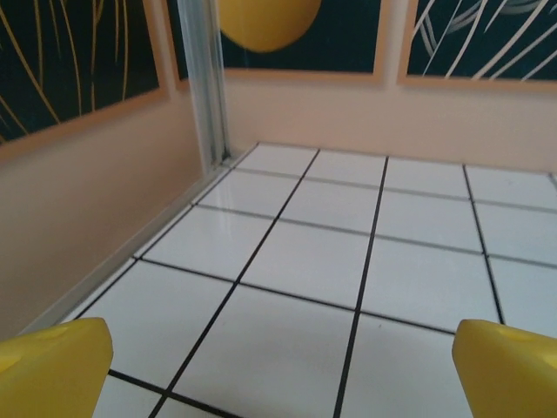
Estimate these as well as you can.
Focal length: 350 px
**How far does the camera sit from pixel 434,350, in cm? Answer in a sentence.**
The z-distance from the camera to pixel 434,350 is 22.6 cm.

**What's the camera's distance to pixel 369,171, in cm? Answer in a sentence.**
The camera is separated from pixel 369,171 by 45.8 cm.

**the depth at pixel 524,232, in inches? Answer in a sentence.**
Pixel 524,232 lies at roughly 13.1 in from the camera.

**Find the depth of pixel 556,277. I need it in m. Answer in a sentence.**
The distance from the camera to pixel 556,277 is 0.280 m.

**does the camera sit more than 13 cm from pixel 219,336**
yes

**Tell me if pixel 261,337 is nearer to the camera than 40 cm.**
yes

